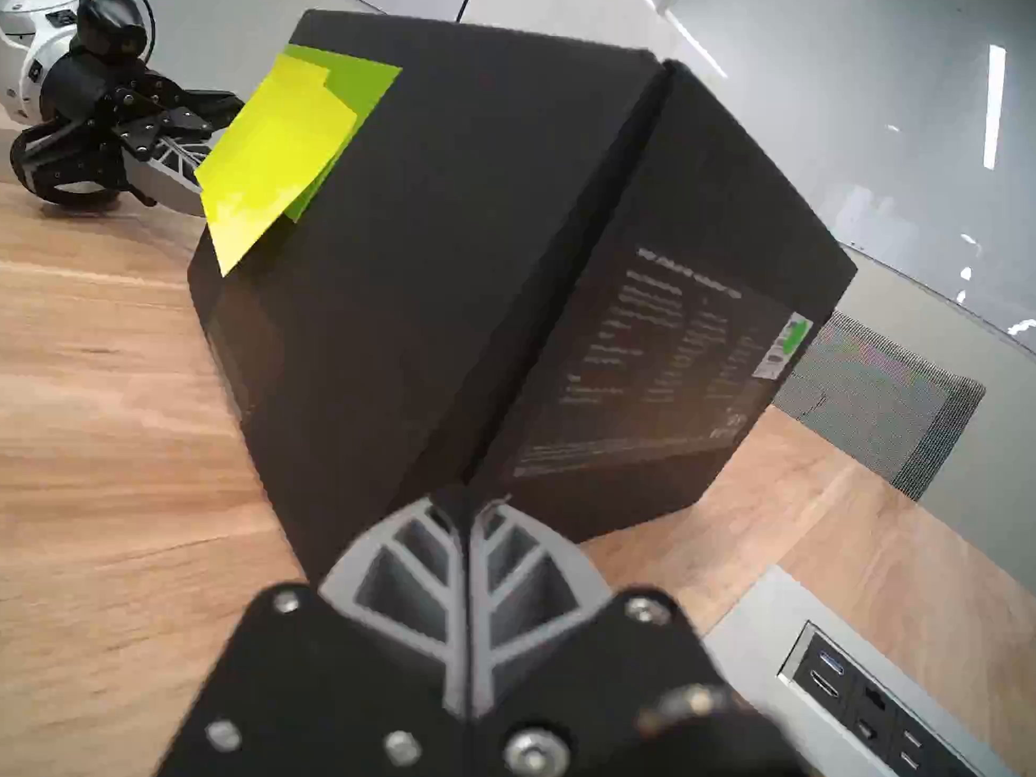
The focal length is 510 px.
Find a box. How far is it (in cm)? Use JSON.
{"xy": [552, 284], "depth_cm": 10.9}
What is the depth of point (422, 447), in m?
0.117
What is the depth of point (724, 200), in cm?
12.8
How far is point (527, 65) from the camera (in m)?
0.119
